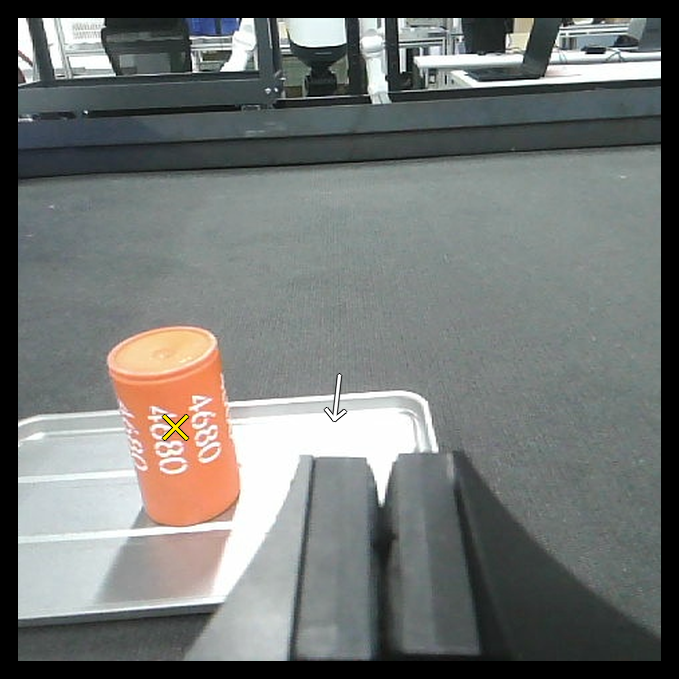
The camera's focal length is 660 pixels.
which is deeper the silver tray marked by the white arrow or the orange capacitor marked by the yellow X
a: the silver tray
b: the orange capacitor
a
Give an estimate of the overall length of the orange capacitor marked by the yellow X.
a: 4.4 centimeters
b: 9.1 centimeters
b
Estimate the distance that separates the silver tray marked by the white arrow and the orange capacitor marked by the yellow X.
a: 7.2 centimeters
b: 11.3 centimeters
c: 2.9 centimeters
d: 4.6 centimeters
b
